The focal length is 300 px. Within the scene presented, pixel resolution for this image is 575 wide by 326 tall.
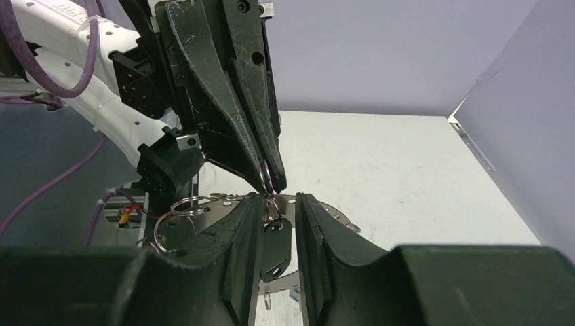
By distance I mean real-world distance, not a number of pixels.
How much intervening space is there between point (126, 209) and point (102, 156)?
149mm

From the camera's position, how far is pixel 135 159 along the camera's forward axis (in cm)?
41.0

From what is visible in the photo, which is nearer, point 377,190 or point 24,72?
point 24,72

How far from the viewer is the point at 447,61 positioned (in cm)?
74.2

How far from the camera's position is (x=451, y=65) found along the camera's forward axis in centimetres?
75.5

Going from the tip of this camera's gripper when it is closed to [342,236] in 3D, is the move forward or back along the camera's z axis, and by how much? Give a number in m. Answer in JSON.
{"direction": "back", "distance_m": 0.061}

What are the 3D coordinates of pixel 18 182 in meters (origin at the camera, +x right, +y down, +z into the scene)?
(-0.451, 0.033, 0.492)

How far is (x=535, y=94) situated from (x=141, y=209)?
867 mm

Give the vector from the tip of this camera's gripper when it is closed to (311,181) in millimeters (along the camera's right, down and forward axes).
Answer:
(57, 22, 467)

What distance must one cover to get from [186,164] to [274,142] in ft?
0.98

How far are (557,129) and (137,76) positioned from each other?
81.1 centimetres

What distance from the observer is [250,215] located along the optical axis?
4.38 inches

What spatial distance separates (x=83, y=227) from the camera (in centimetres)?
46.3

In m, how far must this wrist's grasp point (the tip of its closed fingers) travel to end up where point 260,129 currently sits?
0.04

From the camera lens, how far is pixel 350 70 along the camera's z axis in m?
0.72

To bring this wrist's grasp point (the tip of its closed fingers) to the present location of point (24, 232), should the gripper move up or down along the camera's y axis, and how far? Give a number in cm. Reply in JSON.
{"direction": "down", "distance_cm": 8.8}

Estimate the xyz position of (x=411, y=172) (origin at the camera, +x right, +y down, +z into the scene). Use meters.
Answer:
(0.300, 0.024, 0.696)

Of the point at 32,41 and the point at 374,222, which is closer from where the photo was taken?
the point at 32,41

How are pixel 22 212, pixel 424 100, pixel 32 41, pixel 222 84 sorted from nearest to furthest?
pixel 222 84 < pixel 32 41 < pixel 22 212 < pixel 424 100

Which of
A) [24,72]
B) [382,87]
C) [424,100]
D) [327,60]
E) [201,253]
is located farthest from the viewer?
[424,100]

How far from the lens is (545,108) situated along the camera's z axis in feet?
2.14

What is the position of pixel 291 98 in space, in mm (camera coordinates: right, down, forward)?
(17, -163, 756)

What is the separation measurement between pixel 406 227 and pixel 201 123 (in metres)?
0.52

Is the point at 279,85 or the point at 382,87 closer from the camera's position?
the point at 279,85

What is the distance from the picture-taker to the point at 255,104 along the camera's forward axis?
16.6cm

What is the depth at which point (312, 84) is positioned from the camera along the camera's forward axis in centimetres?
73.2

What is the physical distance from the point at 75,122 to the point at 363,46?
0.64m
